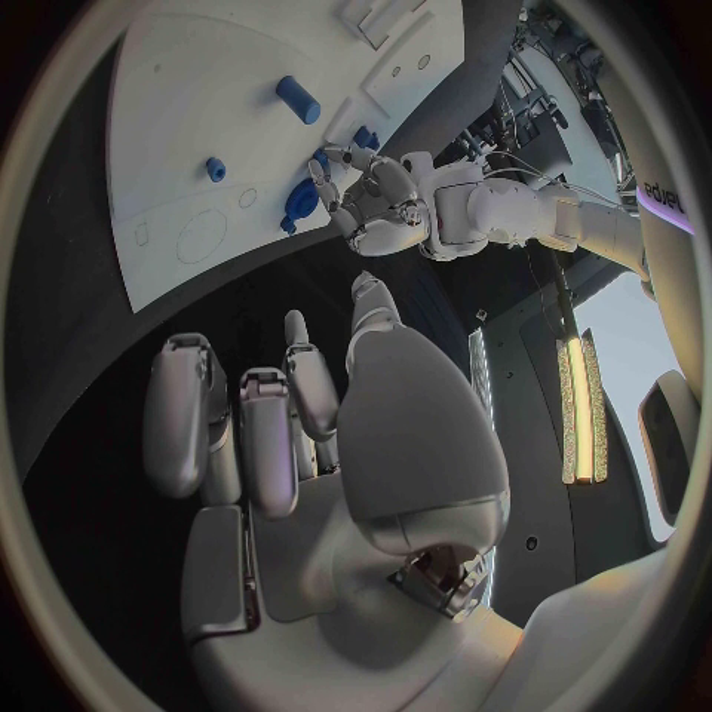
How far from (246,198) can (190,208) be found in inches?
2.74

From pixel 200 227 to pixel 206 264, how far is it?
0.061m

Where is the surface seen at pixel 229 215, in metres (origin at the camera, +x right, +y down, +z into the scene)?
(-0.138, -0.128, 0.183)

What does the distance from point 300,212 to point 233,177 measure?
0.433 ft

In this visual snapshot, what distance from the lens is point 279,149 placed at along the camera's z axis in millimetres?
159

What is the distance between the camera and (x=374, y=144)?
23.5 centimetres

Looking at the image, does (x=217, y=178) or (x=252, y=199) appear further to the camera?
(x=252, y=199)

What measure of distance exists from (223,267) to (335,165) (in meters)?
0.214

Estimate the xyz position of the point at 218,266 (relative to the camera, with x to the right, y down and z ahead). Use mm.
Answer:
(-192, -104, 244)

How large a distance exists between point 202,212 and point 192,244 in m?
0.035

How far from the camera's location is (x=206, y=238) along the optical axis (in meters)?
0.179

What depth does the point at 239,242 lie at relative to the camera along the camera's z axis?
0.237m

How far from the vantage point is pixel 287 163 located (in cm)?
18.6

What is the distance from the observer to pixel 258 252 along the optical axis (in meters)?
0.313

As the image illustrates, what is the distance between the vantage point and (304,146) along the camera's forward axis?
180mm

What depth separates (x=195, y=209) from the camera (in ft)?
0.451

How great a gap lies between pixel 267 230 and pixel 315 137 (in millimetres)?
135

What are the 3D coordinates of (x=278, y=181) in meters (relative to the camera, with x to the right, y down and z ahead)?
(-0.088, -0.170, 0.200)

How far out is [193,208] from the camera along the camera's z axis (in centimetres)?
13.5
